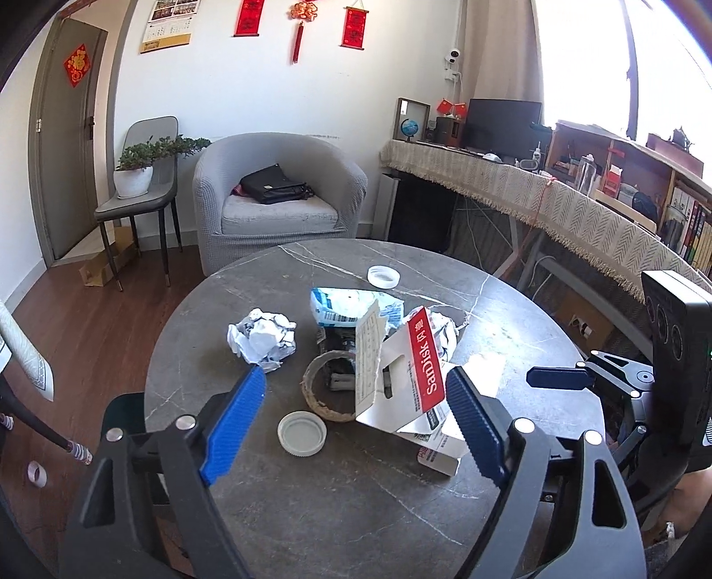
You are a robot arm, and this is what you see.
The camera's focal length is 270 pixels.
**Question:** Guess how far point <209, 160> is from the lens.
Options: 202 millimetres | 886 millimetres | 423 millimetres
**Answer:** 886 millimetres

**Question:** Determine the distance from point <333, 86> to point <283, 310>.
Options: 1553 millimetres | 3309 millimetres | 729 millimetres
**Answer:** 1553 millimetres

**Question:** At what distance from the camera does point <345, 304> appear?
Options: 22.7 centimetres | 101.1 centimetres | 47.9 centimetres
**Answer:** 22.7 centimetres

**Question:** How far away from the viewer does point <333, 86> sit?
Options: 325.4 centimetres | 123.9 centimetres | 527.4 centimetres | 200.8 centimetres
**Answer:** 123.9 centimetres

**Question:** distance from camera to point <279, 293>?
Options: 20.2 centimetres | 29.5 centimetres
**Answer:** 29.5 centimetres

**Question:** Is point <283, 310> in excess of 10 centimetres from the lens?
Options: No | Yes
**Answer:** Yes

